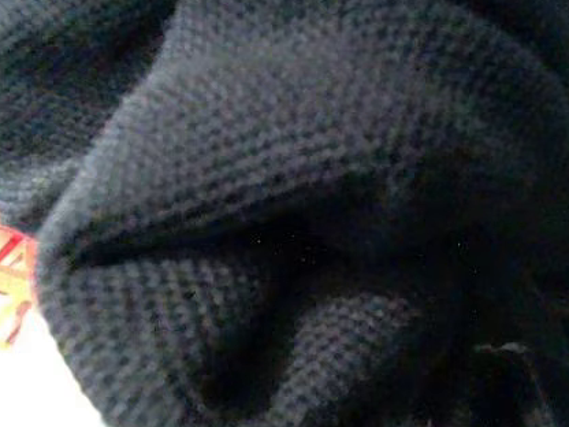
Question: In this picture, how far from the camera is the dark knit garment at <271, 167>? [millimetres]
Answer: 47 mm

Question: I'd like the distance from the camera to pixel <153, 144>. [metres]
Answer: 0.049 m

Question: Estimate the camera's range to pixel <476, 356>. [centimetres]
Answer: 6.0 cm

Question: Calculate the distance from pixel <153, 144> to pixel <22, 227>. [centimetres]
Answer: 2.4 cm

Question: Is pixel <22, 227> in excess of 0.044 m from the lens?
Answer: Yes

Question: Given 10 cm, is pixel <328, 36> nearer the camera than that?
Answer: Yes

